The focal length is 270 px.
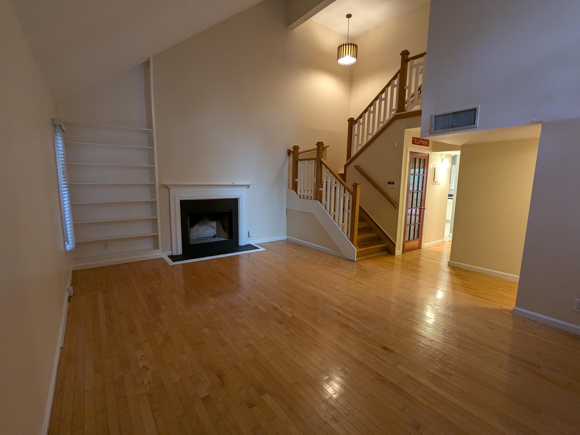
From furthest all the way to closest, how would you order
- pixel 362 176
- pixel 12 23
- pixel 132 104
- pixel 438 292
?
pixel 362 176, pixel 132 104, pixel 438 292, pixel 12 23

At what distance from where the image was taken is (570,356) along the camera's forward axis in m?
2.41

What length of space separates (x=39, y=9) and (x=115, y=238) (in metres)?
3.60

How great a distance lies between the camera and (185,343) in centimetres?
250

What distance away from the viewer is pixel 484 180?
14.6 ft

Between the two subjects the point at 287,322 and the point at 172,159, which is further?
the point at 172,159

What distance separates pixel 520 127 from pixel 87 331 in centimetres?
510

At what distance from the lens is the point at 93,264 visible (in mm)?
4480

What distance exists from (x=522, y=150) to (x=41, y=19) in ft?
18.1

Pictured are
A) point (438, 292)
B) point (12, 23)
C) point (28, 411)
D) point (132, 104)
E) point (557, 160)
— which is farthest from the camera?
point (132, 104)

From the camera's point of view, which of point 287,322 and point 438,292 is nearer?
point 287,322

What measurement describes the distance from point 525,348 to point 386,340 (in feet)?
4.09

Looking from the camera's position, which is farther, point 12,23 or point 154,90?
point 154,90

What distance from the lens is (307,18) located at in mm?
5852

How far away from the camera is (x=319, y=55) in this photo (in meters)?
6.86

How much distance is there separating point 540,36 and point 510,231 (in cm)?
266

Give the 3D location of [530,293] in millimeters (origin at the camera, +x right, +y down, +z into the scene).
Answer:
(2689, 844, 3059)

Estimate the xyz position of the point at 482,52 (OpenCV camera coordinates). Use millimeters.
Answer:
(2279, -1946, 3234)

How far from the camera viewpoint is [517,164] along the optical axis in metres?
4.09

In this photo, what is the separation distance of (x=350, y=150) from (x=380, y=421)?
5.66 metres

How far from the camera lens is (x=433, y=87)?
371 centimetres

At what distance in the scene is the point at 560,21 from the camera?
106 inches

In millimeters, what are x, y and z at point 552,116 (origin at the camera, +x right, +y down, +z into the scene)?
(2683, -1032, 2795)
